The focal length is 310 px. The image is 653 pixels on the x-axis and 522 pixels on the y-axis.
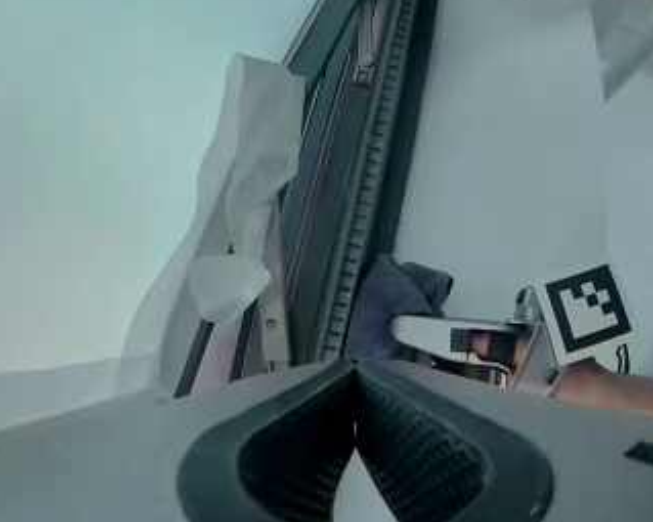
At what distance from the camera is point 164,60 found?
20.1 centimetres

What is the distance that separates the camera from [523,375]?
0.639 feet

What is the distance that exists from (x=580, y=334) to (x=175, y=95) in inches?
14.33

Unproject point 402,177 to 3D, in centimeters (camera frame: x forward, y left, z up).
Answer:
(35.3, -9.1, 10.0)

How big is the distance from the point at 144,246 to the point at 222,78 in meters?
0.18

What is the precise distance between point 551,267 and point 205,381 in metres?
0.43

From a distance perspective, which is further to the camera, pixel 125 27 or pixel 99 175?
pixel 99 175

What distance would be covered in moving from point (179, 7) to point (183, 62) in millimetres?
46

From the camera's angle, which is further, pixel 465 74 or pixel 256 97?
pixel 465 74

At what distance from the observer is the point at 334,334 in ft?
1.01

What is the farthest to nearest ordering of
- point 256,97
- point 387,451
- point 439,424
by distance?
point 256,97
point 387,451
point 439,424

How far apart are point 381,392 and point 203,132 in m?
0.28

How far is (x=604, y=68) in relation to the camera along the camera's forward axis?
11.19 inches

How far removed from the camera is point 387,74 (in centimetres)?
31.4

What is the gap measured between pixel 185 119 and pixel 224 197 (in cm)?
8.1

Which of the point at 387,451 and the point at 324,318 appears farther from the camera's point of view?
the point at 324,318

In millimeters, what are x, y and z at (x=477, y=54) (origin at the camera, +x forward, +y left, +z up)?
(342, -212, 286)

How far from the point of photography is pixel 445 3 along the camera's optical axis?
360mm

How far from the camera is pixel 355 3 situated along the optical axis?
32.6cm

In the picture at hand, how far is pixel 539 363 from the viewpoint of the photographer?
0.19 metres

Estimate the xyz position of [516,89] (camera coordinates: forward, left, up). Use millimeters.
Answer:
(324, -253, 223)

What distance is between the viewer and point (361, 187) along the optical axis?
31.2 cm

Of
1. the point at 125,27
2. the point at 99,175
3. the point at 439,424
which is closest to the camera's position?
the point at 439,424
